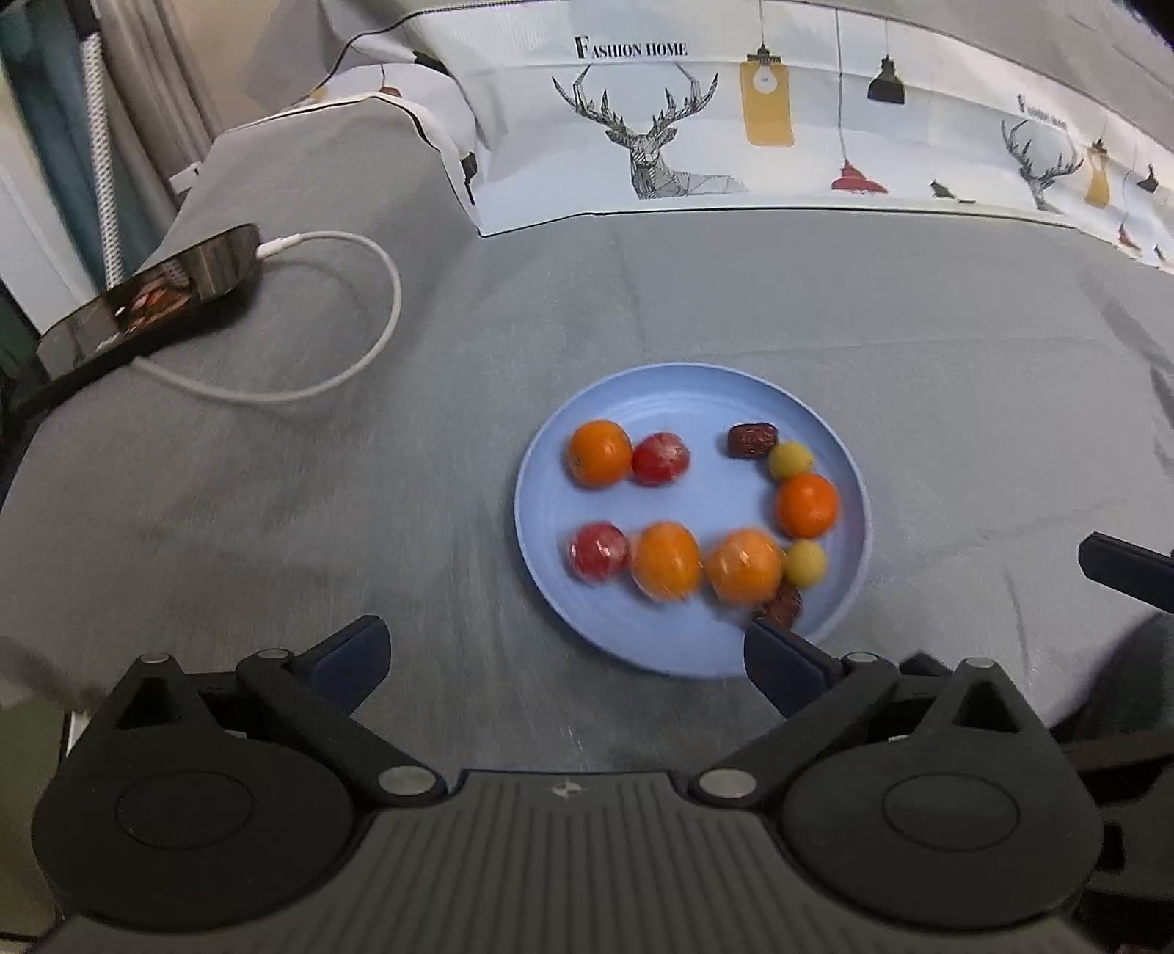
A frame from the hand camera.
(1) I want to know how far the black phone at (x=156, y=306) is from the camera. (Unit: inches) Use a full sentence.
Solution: In camera coordinates, the black phone at (x=156, y=306) has a depth of 7.7 inches.
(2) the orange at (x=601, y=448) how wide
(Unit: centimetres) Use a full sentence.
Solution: Measured across, the orange at (x=601, y=448) comes to 3.7 centimetres.
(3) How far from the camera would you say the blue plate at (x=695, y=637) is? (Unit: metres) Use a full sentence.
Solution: From the lens, the blue plate at (x=695, y=637) is about 0.270 metres away.
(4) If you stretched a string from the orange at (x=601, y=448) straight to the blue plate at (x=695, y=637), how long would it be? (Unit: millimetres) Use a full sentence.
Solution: The direct distance between the orange at (x=601, y=448) and the blue plate at (x=695, y=637) works out to 115 millimetres.
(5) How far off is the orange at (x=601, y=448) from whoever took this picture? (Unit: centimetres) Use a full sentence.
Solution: The orange at (x=601, y=448) is at a depth of 30.3 centimetres.
